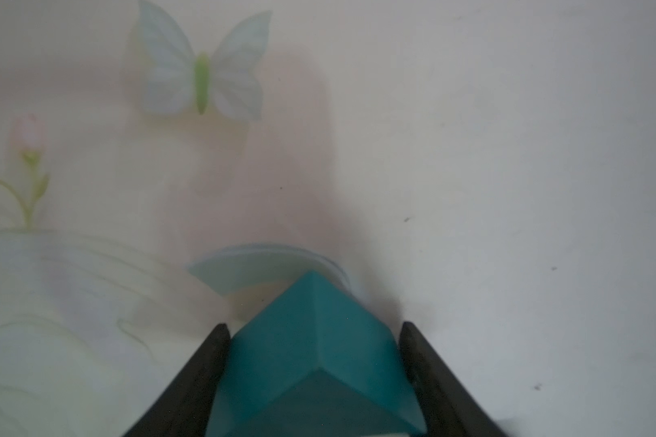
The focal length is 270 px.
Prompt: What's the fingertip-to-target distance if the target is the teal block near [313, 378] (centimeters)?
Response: The teal block near [313, 378] lies roughly 3.1 centimeters from the fingertips.

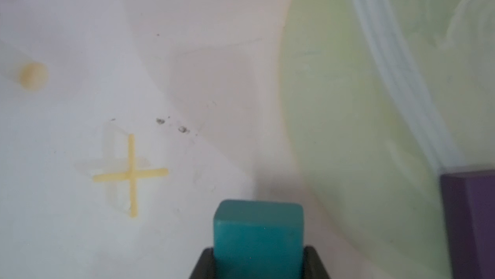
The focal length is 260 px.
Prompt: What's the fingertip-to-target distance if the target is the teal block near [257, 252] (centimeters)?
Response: The teal block near [257, 252] lies roughly 1.4 centimeters from the fingertips.

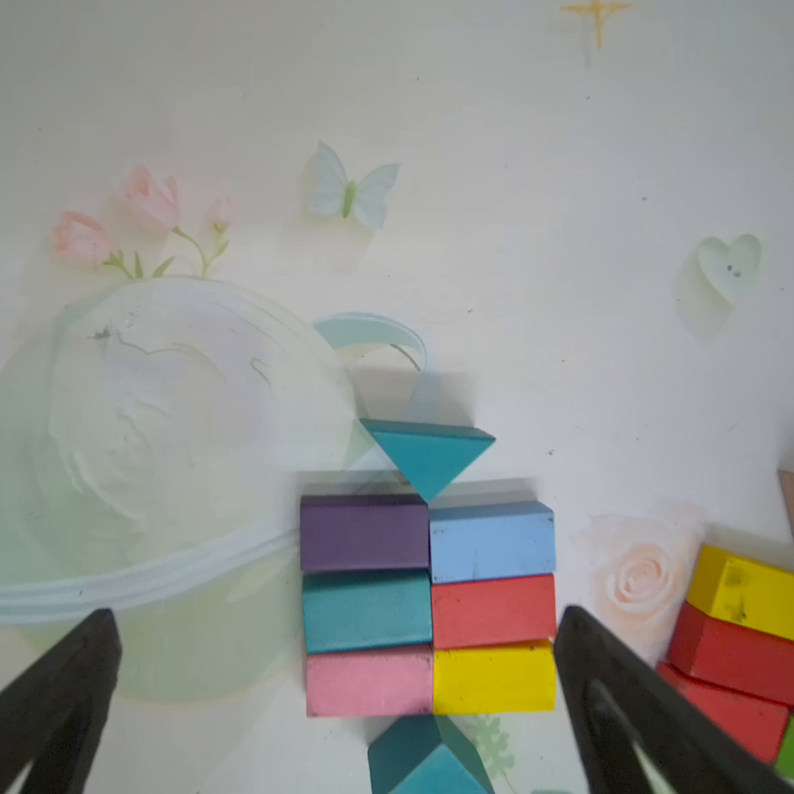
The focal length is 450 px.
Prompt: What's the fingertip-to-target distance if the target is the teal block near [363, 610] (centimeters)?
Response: The teal block near [363, 610] lies roughly 12.1 centimeters from the fingertips.

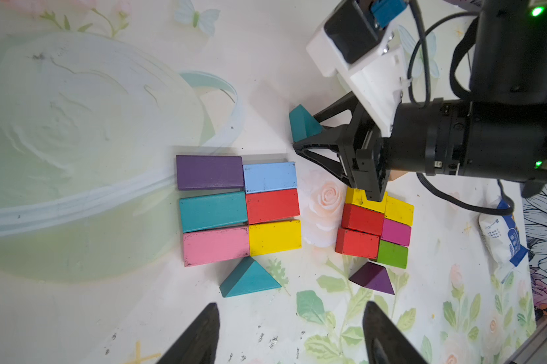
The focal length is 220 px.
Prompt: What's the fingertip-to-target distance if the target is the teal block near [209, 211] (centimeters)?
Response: The teal block near [209, 211] lies roughly 14.2 centimeters from the fingertips.

